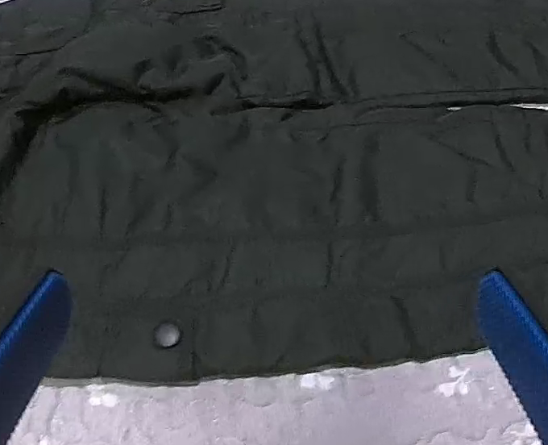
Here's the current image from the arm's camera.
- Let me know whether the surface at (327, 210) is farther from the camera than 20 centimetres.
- Yep
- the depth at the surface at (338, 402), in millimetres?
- 284 millimetres
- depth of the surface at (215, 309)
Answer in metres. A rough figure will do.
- 0.31 metres
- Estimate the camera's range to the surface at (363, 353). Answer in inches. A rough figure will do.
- 12 inches
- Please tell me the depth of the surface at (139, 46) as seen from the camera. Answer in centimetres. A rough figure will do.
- 41 centimetres
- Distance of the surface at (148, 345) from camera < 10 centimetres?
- Nope
